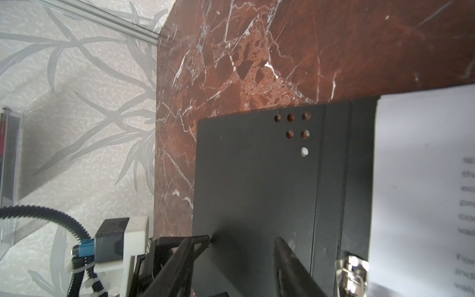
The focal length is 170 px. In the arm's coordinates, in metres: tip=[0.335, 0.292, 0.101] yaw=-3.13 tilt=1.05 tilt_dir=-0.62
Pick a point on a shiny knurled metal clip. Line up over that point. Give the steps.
Shiny knurled metal clip: pixel (352, 266)
Spot straight below the gripper: (309, 216)
Error right in the image: about 0.031 m
Error up in the image: about -0.023 m
Image right, in the arm's axes = (cos(yaw), sin(yaw)) = (cos(-3.13), sin(-3.13)) = (-1.000, -0.012)
Image up, in the arm's axes = (-sin(yaw), cos(yaw)) = (0.012, -1.000)
Move = error right * image right + error up * image up = 0.031 * (-1.000, -0.012) + (-0.023) * (0.012, -1.000) = (-0.031, 0.023) m
New position = tip + move = (0.335, 0.292) + (-0.031, 0.023) = (0.304, 0.315) m
Distance to move = sqrt((-0.031)^2 + 0.023^2) = 0.039 m
Lined up already (within 0.02 m)? 0.039 >= 0.02, so no
